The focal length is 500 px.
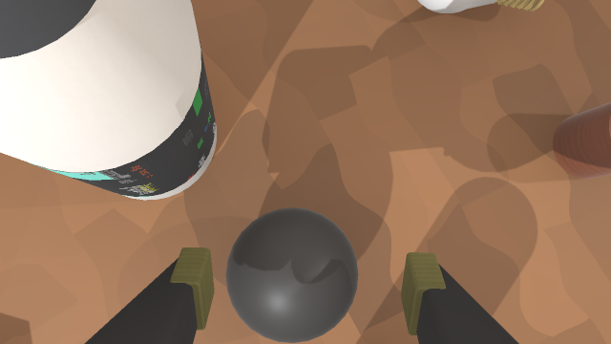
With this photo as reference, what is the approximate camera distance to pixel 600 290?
19.9 centimetres

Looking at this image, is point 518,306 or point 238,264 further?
point 518,306

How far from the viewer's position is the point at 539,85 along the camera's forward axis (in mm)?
207

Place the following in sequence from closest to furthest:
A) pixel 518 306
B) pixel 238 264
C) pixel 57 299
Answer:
pixel 238 264, pixel 57 299, pixel 518 306

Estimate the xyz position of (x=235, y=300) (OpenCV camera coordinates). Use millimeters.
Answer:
(-21, 39, 151)

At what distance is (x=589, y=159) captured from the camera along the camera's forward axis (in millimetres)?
186

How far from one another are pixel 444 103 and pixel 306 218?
8.4cm

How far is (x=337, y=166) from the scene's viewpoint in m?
0.191

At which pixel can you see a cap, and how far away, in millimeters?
[585, 143], 184 millimeters

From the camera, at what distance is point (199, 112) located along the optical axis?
11.9 cm

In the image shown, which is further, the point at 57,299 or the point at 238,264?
the point at 57,299

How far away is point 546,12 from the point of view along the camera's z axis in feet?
0.693

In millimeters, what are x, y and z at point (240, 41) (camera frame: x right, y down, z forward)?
(-25, -50, 192)

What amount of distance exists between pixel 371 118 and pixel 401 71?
2.3 cm

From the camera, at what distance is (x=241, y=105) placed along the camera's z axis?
0.189 meters

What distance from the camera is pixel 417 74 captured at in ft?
0.656

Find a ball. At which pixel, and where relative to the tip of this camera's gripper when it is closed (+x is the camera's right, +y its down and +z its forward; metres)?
(292, 275), offset (-0.004, 0.001, 0.003)

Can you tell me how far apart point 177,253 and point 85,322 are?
0.125 ft

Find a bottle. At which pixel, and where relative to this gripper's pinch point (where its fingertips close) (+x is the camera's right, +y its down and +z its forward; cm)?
[107,93], offset (-3.2, -4.0, -5.8)

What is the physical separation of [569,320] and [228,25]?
17.6 cm
